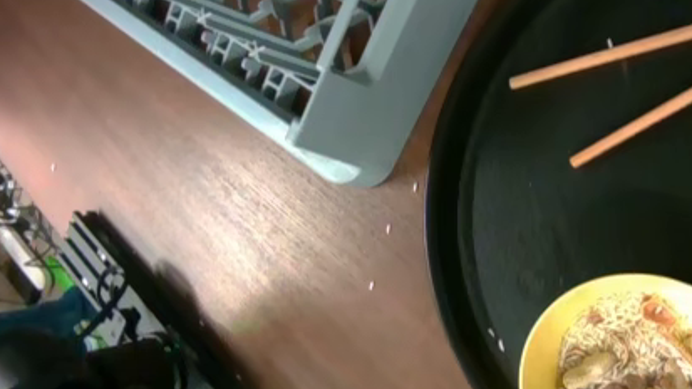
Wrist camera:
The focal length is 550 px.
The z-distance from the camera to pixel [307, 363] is 0.432 meters.
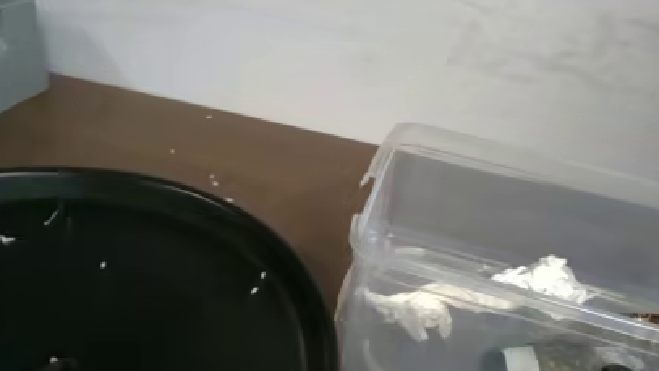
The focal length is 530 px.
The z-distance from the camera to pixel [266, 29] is 0.591 meters.
